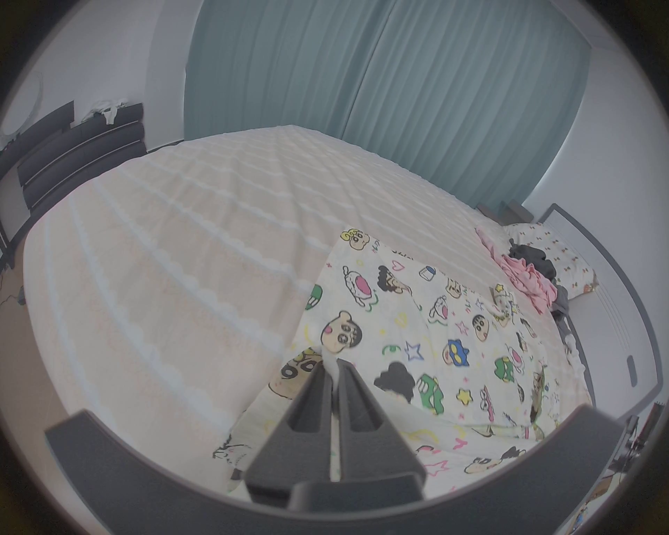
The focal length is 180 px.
Along the viewing direction, how far away is the surface at (298, 345)?
=> 5.9 inches, roughly.
What's the distance between the surface at (240, 350) and the surface at (298, 345)?
=> It comes to 2.0 inches.
Does the camera see the surface at (411, 137) from a shorter distance than the surface at (213, 366)? Write 1 for yes and 0 for no.
=> 0
I'd like the distance from the camera to the surface at (214, 299).
=> That's 6.3 inches.
Length of the straight line joining the surface at (468, 168) and the surface at (258, 119)?
=> approx 68.0 inches
